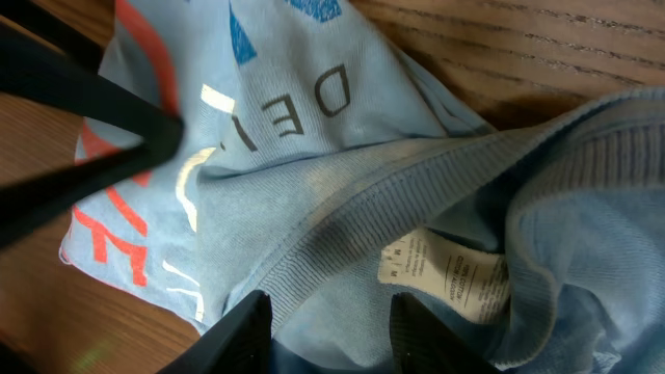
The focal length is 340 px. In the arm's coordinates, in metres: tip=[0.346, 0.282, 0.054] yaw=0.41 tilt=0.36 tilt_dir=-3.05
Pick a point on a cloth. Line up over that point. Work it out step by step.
Cloth: at (336, 156)
Where the gripper would land: (377, 223)
Error right in the picture ≈ -0.007 m
Error up in the picture ≈ 0.038 m
Picture right, in the arm's axes = (cos(yaw), sin(yaw)) = (cos(0.41), sin(0.41)) = (0.917, 0.399)
Picture up, in the arm's axes = (-sin(yaw), cos(yaw)) = (-0.399, 0.917)
Move = error right · picture right + error up · picture up = -0.007 · (0.917, 0.399) + 0.038 · (-0.399, 0.917) = (-0.022, 0.032) m
New position = tip + move = (0.346, 0.282) + (-0.022, 0.032) = (0.324, 0.314) m
Length of the move = √((-0.022)² + 0.032²) = 0.039 m
Lined up before the move (within 0.02 m)? 0.039 ≥ 0.02, so no
